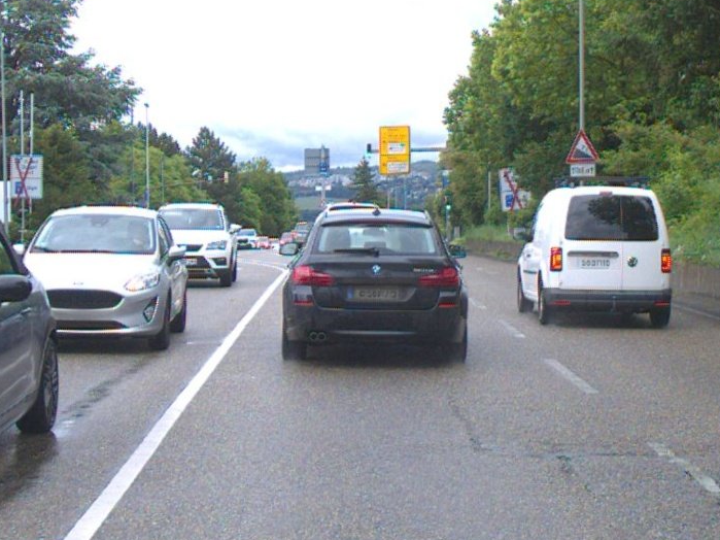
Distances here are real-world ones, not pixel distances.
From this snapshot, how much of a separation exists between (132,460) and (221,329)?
10.2m

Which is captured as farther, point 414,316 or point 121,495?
point 414,316

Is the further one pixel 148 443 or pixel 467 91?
pixel 467 91

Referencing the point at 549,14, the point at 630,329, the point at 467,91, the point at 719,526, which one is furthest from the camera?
the point at 467,91

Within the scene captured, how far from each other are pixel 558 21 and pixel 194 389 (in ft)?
131

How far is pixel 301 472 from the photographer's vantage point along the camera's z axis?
30.7 ft

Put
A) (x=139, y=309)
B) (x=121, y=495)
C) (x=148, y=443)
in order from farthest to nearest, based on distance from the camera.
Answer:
(x=139, y=309) > (x=148, y=443) > (x=121, y=495)

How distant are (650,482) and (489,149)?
6022 centimetres

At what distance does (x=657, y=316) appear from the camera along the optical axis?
72.6ft

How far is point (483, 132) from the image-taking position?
68164mm

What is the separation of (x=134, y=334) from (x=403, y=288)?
4685 millimetres

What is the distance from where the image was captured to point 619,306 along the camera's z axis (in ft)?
71.9

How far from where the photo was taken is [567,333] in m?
19.3

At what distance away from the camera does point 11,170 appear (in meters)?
66.5

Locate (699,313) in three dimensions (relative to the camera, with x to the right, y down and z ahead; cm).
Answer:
(475, 58, 2321)

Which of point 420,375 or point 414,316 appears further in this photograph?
point 414,316

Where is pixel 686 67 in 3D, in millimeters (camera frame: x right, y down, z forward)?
(5860, -3465, 29575)

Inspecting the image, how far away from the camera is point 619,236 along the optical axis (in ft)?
69.5

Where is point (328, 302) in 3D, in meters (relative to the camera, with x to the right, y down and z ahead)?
(-0.29, 0.28, 15.31)

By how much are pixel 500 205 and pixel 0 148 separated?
24397mm

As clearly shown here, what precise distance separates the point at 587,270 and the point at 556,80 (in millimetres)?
29848

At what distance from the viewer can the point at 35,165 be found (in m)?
66.9

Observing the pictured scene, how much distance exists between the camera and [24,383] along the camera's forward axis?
1024 centimetres
